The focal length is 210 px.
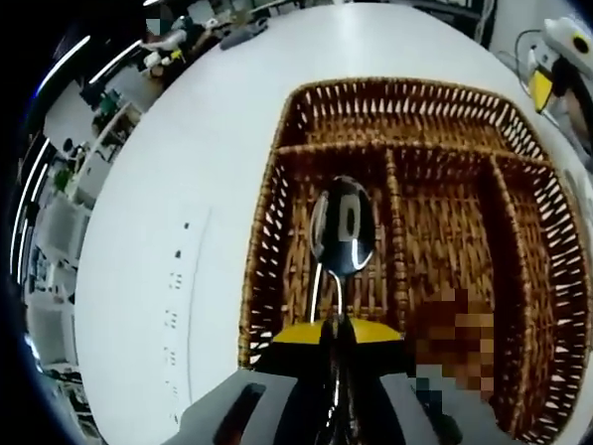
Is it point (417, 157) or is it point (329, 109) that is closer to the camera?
point (417, 157)

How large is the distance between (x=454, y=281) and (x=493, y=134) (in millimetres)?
180

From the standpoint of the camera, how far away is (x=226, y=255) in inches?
7.06

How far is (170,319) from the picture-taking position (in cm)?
17.3

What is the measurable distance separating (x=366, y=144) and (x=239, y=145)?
167 mm

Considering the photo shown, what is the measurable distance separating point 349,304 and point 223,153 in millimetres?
221

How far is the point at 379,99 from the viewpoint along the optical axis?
175mm

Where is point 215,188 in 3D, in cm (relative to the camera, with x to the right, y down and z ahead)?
(-9.1, -3.8, 22.1)

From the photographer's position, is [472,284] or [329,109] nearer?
[472,284]

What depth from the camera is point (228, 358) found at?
0.14m

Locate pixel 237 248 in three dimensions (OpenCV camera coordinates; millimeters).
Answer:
(-51, 22, 179)

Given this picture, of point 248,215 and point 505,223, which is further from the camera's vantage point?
point 248,215

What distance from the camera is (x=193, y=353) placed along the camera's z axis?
151 mm

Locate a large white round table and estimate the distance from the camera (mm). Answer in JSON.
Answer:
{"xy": [176, 186], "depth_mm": 253}

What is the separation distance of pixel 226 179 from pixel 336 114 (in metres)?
0.14

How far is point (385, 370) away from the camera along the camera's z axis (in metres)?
0.05

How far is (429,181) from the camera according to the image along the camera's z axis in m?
0.14

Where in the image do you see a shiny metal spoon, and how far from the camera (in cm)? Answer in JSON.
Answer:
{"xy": [345, 225], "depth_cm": 12.0}

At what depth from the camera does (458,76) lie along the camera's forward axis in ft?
0.67

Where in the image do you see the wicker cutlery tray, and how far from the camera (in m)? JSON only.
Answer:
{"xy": [275, 186], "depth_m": 0.145}
